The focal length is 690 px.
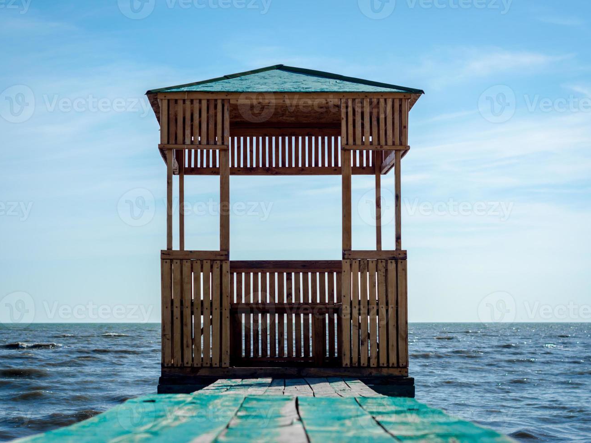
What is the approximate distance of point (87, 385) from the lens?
2296 centimetres

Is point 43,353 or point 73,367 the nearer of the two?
point 73,367

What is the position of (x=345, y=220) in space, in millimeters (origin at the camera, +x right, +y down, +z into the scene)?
(710, -17, 9850)

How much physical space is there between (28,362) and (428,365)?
1815cm

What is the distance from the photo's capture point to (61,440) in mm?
3736

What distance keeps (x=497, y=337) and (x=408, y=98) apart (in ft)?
190

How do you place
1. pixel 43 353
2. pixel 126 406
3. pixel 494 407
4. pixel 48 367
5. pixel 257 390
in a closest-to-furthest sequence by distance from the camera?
pixel 126 406 < pixel 257 390 < pixel 494 407 < pixel 48 367 < pixel 43 353

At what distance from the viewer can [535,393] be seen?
22.4m

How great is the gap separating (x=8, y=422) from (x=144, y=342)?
114ft

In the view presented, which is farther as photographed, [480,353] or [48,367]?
[480,353]

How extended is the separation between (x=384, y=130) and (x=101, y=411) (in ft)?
36.3

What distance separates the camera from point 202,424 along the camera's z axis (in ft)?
14.1

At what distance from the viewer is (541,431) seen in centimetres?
1538

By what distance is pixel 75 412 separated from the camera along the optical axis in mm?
17424

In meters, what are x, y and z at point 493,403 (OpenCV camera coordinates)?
(5.55, 5.11, 19.41)

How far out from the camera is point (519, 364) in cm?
3315

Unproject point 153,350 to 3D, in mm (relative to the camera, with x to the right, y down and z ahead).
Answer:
(-8268, 7515, 40059)

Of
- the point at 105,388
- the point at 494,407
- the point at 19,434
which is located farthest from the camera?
the point at 105,388

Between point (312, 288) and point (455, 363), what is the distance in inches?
910

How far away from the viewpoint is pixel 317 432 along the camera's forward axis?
13.0 ft

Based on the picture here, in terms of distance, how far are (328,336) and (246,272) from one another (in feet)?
5.40

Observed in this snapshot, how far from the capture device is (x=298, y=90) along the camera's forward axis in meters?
10.0

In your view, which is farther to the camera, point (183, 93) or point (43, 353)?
point (43, 353)
